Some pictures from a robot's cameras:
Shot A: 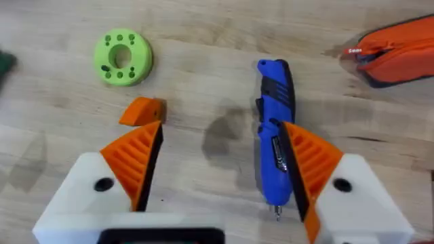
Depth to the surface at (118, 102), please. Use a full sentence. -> The distance from the camera to the surface at (118, 102) is 0.400 meters.
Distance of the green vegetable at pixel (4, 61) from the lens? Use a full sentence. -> The depth of the green vegetable at pixel (4, 61) is 0.404 meters.
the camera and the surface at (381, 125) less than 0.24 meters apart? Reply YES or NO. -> NO.
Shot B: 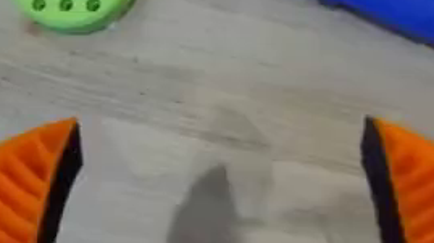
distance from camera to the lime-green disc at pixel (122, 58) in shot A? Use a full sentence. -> From the lens, the lime-green disc at pixel (122, 58) in shot A is about 0.397 meters away.
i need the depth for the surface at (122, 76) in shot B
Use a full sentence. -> The range from the camera to the surface at (122, 76) in shot B is 0.407 meters.
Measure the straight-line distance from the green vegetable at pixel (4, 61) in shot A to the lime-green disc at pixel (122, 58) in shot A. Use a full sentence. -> Measured in 3D, the distance from the green vegetable at pixel (4, 61) in shot A to the lime-green disc at pixel (122, 58) in shot A is 0.195 meters.
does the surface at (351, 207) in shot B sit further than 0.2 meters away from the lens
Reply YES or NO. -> YES.
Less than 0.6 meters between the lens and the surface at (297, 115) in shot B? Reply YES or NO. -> YES.
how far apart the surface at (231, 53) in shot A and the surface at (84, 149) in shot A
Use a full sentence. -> Measured in 3D, the distance from the surface at (231, 53) in shot A to the surface at (84, 149) in shot A is 0.283 meters.
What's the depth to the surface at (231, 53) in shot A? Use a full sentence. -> The range from the camera to the surface at (231, 53) in shot A is 0.382 meters.
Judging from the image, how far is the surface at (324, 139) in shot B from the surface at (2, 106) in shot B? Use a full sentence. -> distance from the surface at (324, 139) in shot B to the surface at (2, 106) in shot B is roughly 0.223 meters
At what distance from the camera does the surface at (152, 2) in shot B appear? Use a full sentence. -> In camera coordinates, the surface at (152, 2) in shot B has a depth of 0.412 meters.
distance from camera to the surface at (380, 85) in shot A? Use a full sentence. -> The surface at (380, 85) in shot A lies at roughly 0.353 meters from the camera.
